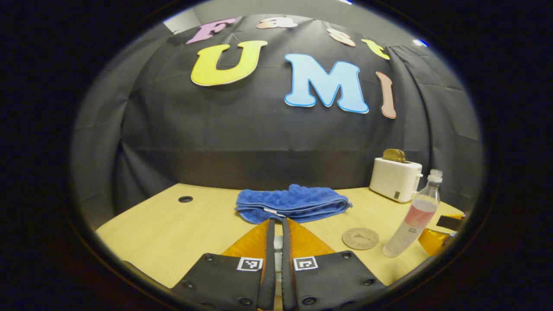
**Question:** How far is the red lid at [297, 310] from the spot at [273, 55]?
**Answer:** No red lid visible.

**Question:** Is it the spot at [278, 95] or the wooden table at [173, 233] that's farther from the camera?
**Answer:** The spot at [278, 95].

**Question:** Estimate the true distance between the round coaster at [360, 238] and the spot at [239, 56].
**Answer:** 80.4 centimetres.

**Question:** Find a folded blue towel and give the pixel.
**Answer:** [293, 203]

